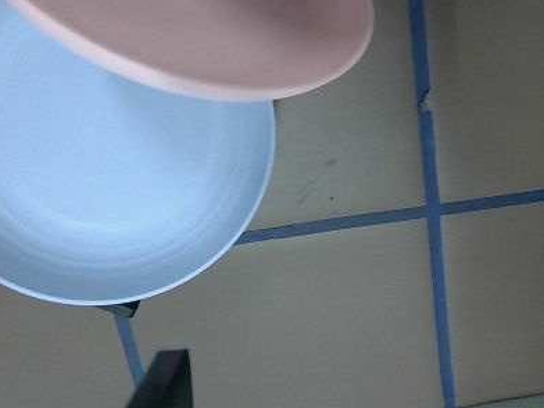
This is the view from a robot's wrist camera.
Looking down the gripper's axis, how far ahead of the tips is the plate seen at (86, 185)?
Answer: 24.1 centimeters
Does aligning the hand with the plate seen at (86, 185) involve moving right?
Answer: no
